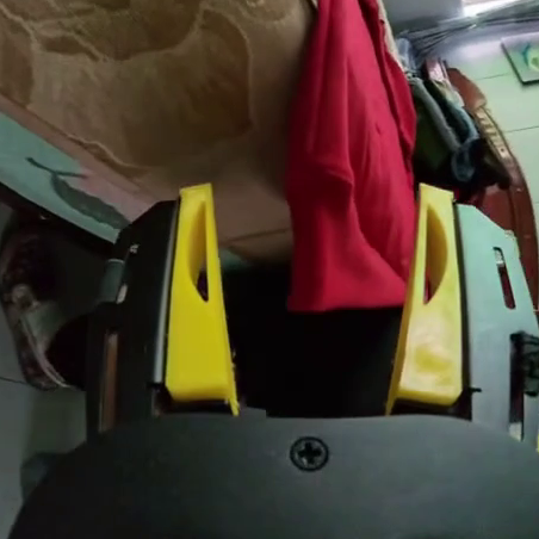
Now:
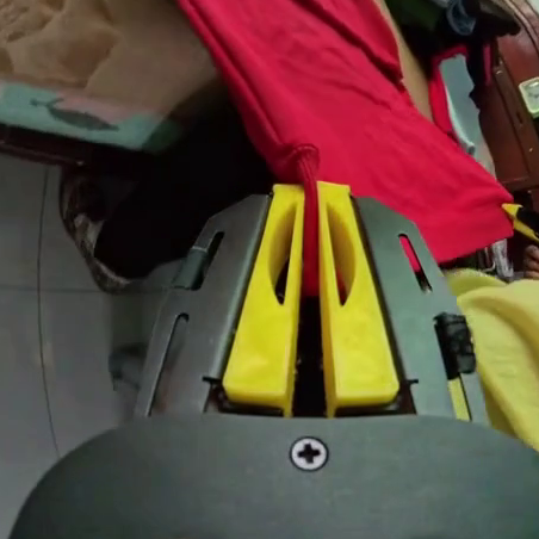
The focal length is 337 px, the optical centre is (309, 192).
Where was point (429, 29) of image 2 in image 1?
[432, 166]
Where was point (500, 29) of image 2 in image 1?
[491, 180]
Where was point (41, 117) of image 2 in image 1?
[34, 183]
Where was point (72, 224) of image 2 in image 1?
[8, 295]
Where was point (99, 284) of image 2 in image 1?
[28, 378]
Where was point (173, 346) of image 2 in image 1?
on the gripper
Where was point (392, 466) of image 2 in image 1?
on the gripper
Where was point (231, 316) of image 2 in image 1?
moved
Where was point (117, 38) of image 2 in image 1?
[231, 134]
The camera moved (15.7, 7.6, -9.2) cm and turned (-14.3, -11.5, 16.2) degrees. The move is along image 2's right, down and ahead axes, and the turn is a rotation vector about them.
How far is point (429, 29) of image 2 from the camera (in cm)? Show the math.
In image 1: (432, 166)
Lens distortion: too large to triangulate
Depth by eye ~ 115.1 cm
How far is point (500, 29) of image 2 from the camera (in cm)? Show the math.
In image 1: (491, 180)
Lens distortion: too large to triangulate
Depth by eye ~ 116.6 cm
